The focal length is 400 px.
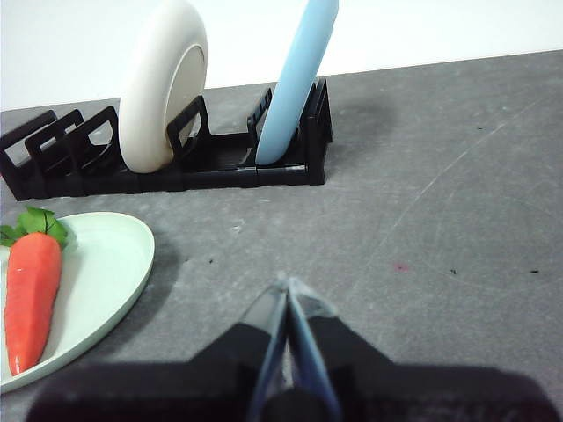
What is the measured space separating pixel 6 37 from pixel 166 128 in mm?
659

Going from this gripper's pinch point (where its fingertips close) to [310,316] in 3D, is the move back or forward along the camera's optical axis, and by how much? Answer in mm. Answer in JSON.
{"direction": "back", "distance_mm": 33}

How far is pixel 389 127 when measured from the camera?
1.664 ft

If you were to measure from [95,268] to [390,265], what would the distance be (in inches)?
10.14

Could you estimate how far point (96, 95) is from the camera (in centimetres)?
86.5

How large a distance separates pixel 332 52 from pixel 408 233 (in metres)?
0.494

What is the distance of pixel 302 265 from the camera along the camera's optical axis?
0.320 metres

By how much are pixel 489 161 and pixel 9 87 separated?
978 mm

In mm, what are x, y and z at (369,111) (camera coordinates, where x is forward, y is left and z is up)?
(565, -114, 141)

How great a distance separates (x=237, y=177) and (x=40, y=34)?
2.187 ft

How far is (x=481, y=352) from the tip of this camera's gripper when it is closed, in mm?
161

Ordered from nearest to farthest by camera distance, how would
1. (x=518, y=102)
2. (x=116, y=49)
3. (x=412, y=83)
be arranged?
(x=518, y=102), (x=412, y=83), (x=116, y=49)

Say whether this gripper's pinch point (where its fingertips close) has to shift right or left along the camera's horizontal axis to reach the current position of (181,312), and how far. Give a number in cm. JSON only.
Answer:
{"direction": "left", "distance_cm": 8.1}

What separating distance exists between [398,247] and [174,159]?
0.896 ft

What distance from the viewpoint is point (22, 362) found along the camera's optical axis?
26.1cm

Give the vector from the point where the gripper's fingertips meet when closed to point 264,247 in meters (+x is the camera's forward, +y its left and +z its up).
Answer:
(0.214, 0.021, -0.007)

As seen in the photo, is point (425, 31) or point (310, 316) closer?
point (310, 316)

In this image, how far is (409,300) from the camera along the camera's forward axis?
273 millimetres

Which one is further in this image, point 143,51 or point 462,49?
point 462,49

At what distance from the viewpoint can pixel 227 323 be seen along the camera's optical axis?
0.283 metres

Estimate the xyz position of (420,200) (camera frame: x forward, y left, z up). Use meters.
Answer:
(0.366, -0.121, 0.008)

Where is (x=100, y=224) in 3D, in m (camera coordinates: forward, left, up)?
(0.392, 0.185, -0.015)

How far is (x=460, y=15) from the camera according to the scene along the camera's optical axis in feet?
2.144

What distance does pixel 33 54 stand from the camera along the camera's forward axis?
2.735 ft

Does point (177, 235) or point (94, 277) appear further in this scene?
point (177, 235)

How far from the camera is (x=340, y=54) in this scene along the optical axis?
2.359 feet

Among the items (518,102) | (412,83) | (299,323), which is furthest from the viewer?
(412,83)
